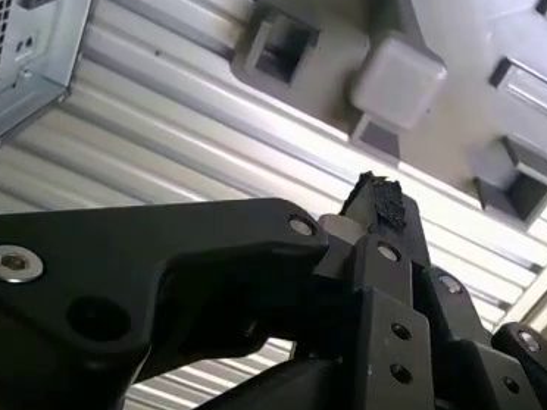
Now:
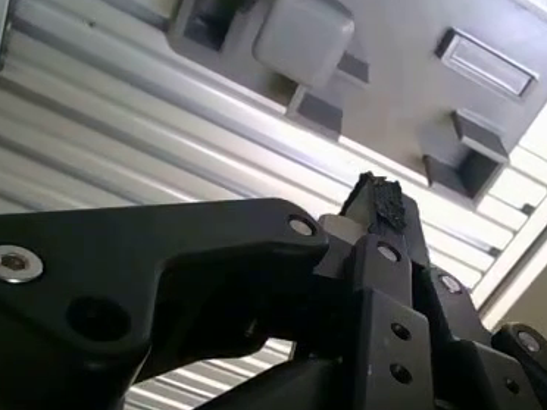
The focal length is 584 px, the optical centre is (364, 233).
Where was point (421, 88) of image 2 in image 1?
[474, 115]
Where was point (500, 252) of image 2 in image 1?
[542, 268]
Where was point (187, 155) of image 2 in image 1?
[244, 177]
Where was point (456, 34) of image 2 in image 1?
[512, 64]
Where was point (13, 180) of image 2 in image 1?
[74, 200]
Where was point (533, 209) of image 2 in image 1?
out of view
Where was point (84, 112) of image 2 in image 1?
[146, 136]
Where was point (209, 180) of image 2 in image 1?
hidden
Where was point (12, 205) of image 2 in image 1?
hidden
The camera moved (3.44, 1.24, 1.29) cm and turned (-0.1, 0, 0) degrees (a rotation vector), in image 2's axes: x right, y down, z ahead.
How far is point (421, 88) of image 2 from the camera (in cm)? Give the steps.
Match in image 1: (474, 115)
Lens distortion: small
With the camera's turn undone = (474, 115) rotated by (0.1, 0, 0) degrees = (474, 114)
Disparity in x = 474 - 421 = 53 px
Pixels from centre = 474 - 364 = 110 px
Depth = (focal length · move right - pixels from centre · move ahead) / disparity = (584 · 3.44 - 110 · 1.29) / 53 = (2008.96 - 141.9) / 53 = 1867.06 / 53 = 35.2 cm
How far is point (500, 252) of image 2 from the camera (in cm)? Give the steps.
Match in image 1: (542, 268)
Lens distortion: small
With the camera's turn undone = (542, 268) rotated by (0.1, 0, 0) degrees = (542, 267)
Disparity in x = 542 - 500 = 42 px
Pixels from centre = 542 - 364 = 178 px
Depth = (focal length · move right - pixels from centre · move ahead) / disparity = (584 · 3.44 - 178 · 1.29) / 42 = (2008.96 - 229.62) / 42 = 1779.34 / 42 = 42.4 cm
